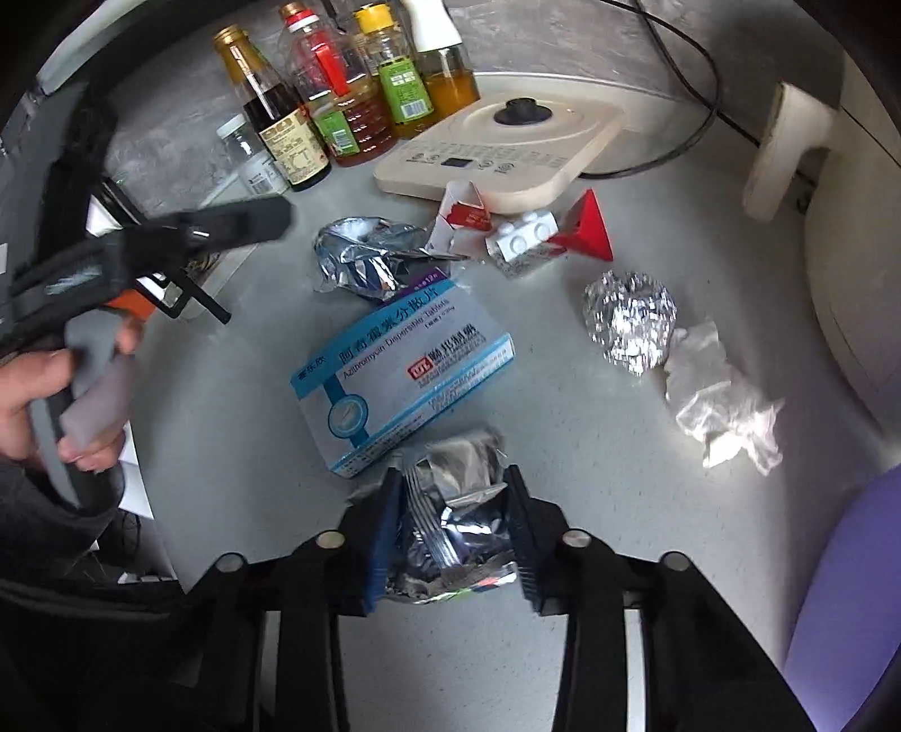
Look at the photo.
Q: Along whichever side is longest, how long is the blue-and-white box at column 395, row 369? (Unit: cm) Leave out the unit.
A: 10.2
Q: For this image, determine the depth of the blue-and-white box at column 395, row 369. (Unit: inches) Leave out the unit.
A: 6.3
